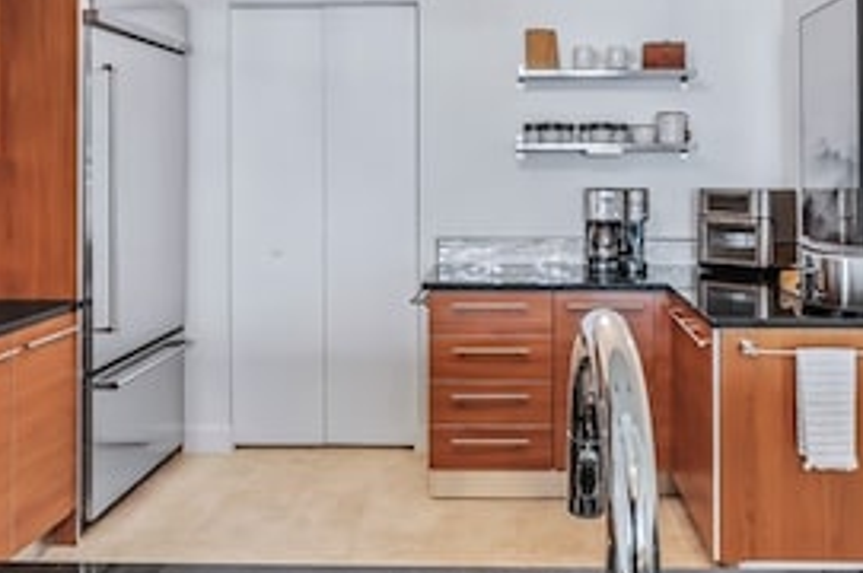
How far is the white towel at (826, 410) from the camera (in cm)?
292.2
